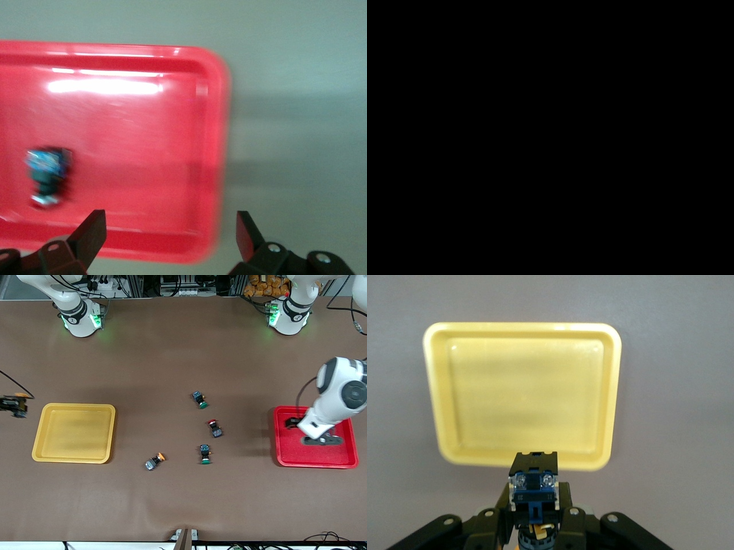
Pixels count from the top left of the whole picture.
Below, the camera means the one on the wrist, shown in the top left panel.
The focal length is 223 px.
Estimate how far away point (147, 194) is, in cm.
30.0
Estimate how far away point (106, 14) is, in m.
0.258
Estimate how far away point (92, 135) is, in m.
0.287
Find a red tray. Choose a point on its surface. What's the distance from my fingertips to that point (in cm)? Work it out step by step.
Where the fingertips would meet: pixel (171, 223), depth ≈ 16.4 cm
Red tray: pixel (114, 85), depth ≈ 27.3 cm
Ahead = object depth - fingertip depth = 27.3 - 16.4 = 10.9 cm
Right of the fingertips ≈ -7.7 cm
Down from the fingertips ≈ -12.9 cm
Straight-line distance = √(ahead² + right² + down²) = √(10.9² + (-7.7)² + (-12.9)²) = 18.6 cm
